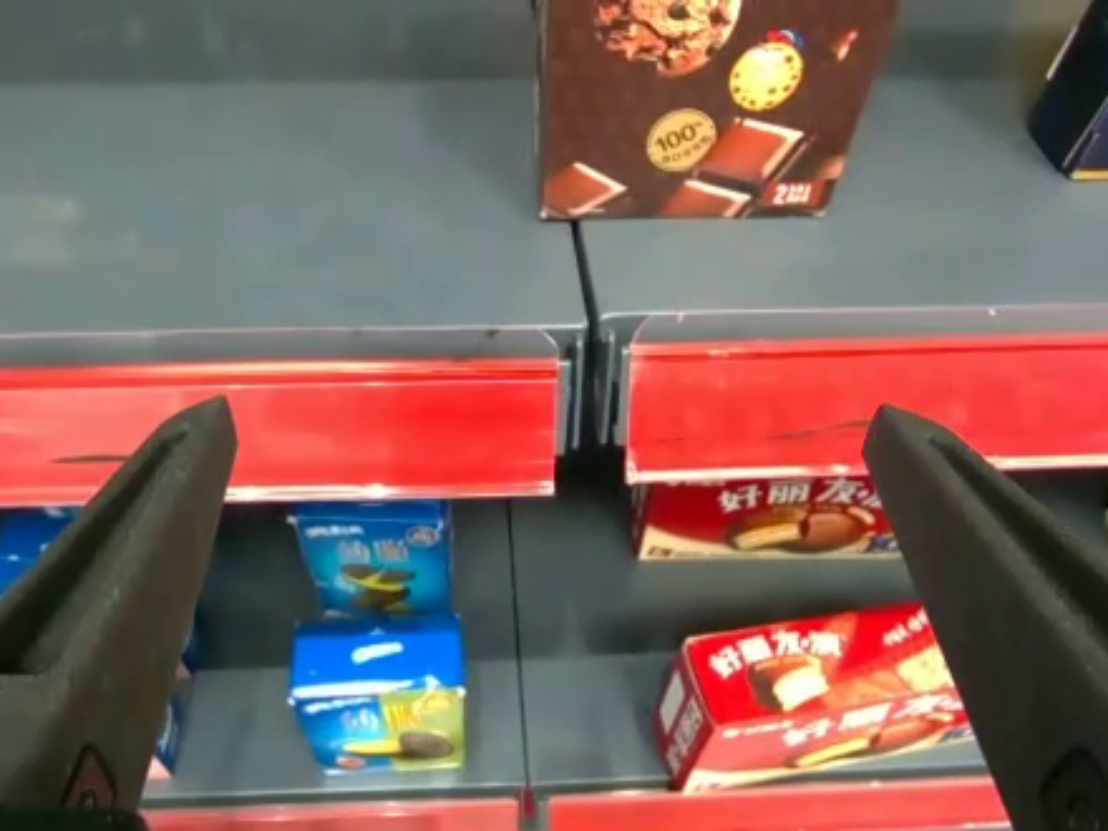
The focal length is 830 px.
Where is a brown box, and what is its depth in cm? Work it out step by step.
Position in the image: (706, 91)
Edge pixels: (542, 109), (859, 109)
Apparent span = 859 - 542 = 317 px
Actual span ≈ 8.9 cm
Distance = focal length × actual span / apparent span = 830 × 8.9 / 317 = 23.3 cm
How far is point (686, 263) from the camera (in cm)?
24.2
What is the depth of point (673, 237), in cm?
24.9
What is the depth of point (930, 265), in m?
0.24
